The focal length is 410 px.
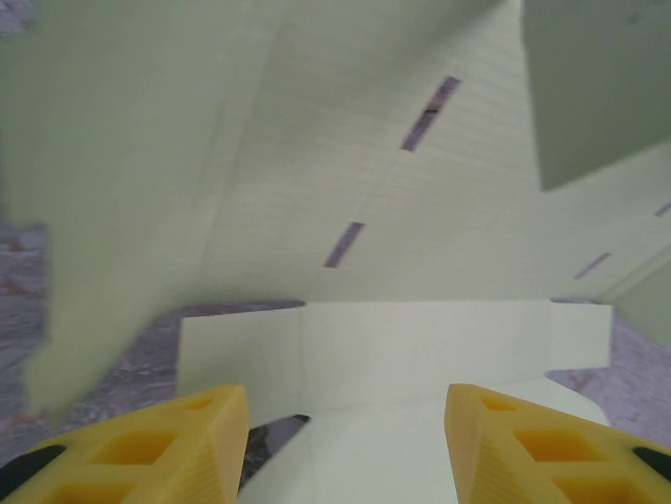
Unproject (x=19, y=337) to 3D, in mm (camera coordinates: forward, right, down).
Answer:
(155, -123, 32)

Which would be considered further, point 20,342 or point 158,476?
point 20,342

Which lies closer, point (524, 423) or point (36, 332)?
point (524, 423)

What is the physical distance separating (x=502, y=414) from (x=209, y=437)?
5.2 centimetres

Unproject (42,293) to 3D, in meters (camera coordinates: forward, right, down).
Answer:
(0.164, -0.120, 0.016)

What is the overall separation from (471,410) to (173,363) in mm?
137

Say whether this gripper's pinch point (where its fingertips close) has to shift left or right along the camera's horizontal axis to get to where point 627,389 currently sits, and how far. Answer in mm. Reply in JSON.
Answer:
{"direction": "right", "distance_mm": 195}

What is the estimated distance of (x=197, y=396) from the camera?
0.08 meters

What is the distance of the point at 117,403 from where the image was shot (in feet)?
0.52

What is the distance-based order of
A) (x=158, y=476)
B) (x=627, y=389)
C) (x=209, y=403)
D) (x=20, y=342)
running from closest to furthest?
1. (x=158, y=476)
2. (x=209, y=403)
3. (x=20, y=342)
4. (x=627, y=389)

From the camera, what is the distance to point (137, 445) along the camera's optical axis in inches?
2.81

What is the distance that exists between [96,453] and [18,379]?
120 mm

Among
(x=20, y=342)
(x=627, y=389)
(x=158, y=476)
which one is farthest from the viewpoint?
(x=627, y=389)

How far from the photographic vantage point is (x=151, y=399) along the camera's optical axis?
0.539 ft

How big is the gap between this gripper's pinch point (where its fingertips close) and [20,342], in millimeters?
138

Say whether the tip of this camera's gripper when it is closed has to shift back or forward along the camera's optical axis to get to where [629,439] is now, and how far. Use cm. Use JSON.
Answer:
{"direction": "back", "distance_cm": 2.8}

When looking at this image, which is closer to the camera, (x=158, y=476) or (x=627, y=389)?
(x=158, y=476)

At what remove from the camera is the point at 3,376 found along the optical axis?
0.487ft

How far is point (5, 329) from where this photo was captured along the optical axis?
0.507ft

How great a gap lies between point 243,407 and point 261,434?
9.5 cm

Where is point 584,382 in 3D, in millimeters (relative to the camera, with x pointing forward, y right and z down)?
(265, 159, 84)

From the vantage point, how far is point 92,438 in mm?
66

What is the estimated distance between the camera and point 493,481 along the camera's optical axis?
0.07 meters

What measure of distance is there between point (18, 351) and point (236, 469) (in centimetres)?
12.0

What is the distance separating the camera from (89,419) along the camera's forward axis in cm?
15.4

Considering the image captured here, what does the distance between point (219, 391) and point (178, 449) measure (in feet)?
0.07

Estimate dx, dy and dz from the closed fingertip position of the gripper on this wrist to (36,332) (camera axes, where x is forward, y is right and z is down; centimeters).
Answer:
(6.5, -12.0, -0.4)
